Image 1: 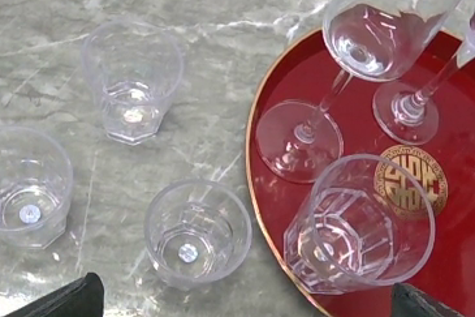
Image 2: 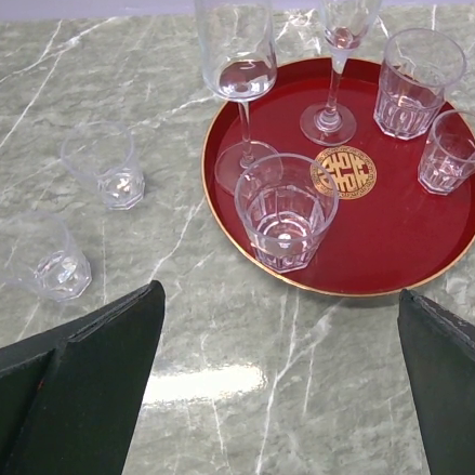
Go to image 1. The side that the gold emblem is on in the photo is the right.
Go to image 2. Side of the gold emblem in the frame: right.
